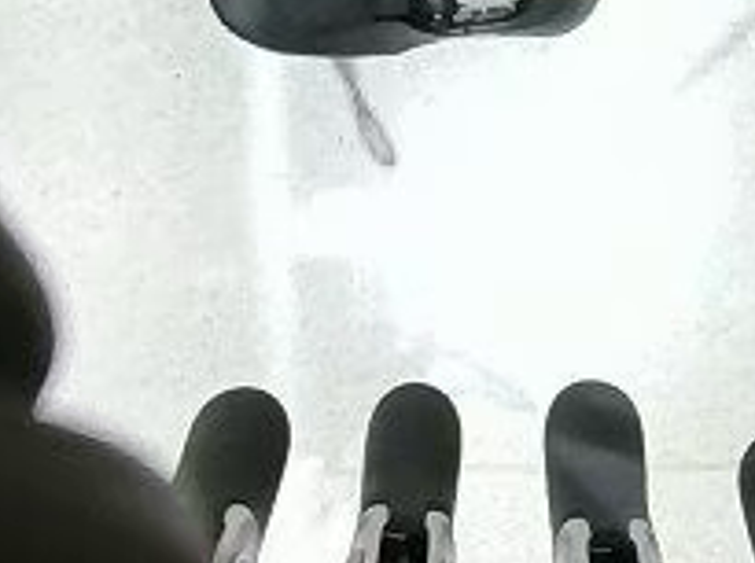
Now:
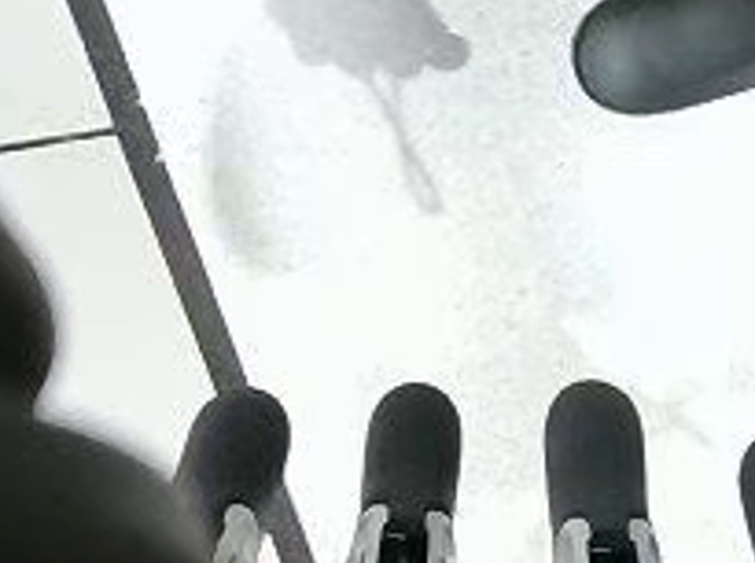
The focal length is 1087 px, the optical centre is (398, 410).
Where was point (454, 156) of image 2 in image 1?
[74, 38]
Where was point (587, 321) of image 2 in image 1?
[176, 244]
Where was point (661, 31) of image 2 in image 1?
out of view
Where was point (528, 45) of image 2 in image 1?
out of view
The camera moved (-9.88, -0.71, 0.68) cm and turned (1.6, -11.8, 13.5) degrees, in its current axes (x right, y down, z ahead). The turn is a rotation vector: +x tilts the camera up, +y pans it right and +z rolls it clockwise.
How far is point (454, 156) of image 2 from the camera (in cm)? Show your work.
In image 1: (74, 38)
Lens distortion: small
Without the rotation = (74, 38) rotated by (-1.6, 11.8, -13.5) degrees = (237, 143)
Disparity in x = 237 − 454 = -217 px
Pixels from centre = 237 − 398 = -161 px
Depth = (focal length × move right − pixels from centre × move ahead) / disparity = (1087 × (-9.88) − (-161) × 0.68) / (-217) = (-10739.56 − (-109.48)) / (-217) = -10630.08 / (-217) = 49.0 cm
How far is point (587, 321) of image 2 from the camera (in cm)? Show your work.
In image 1: (176, 244)
Lens distortion: small
Without the rotation = (176, 244) rotated by (-1.6, 11.8, -13.5) degrees = (373, 307)
Disparity in x = 373 − 587 = -214 px
Pixels from centre = 373 − 398 = -25 px
Depth = (focal length × move right − pixels from centre × move ahead) / disparity = (1087 × (-9.88) − (-25) × 0.68) / (-214) = (-10739.56 − (-17)) / (-214) = -10722.56 / (-214) = 50.1 cm
